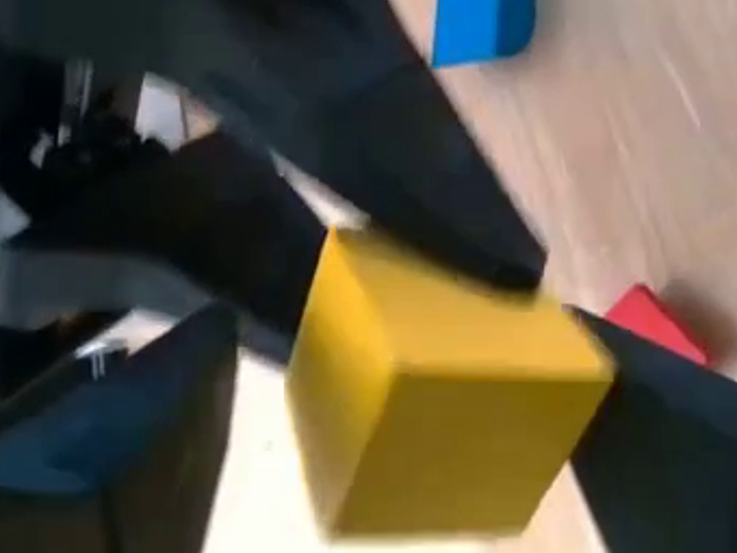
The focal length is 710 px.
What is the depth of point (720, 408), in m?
0.071
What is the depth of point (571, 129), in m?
0.240
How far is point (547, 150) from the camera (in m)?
0.247
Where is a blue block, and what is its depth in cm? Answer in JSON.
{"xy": [484, 18], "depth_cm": 24.2}
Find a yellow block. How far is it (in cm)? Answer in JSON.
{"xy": [451, 376], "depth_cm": 7.6}
